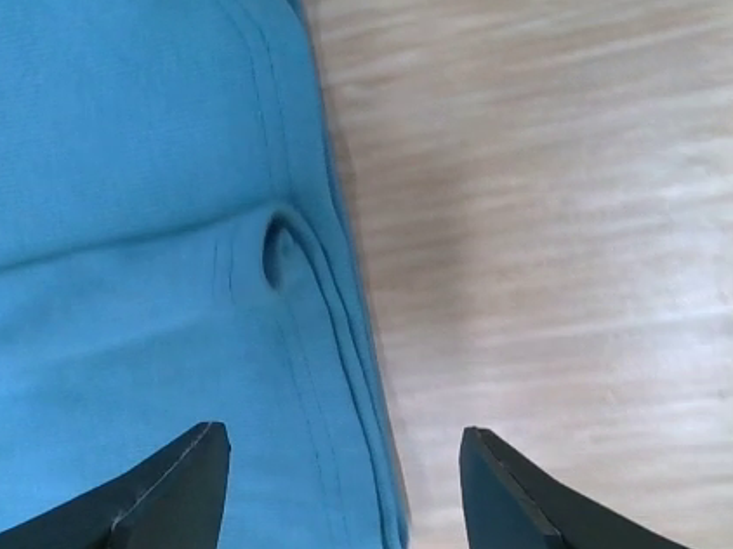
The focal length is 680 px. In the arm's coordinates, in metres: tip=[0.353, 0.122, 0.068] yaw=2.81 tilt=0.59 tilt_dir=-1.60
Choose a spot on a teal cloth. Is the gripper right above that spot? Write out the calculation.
Teal cloth: pixel (73, 240)
Where the gripper would land: (379, 365)
Offset right in the image ≈ -0.094 m
Offset up in the image ≈ 0.034 m
Image right, in the arm's axes = (cos(yaw), sin(yaw)) = (cos(2.81), sin(2.81)) = (-0.946, 0.326)
Image up, in the arm's axes = (-sin(yaw), cos(yaw)) = (-0.326, -0.946)
Move = offset right * image right + offset up * image up = -0.094 * (-0.946, 0.326) + 0.034 * (-0.326, -0.946) = (0.078, -0.063) m
Target = tip + move = (0.353, 0.122) + (0.078, -0.063) = (0.431, 0.059) m
Length of the move = sqrt(0.078^2 + (-0.063)^2) = 0.100 m
Lined up (within 0.02 m)? 0.100 >= 0.02, so no
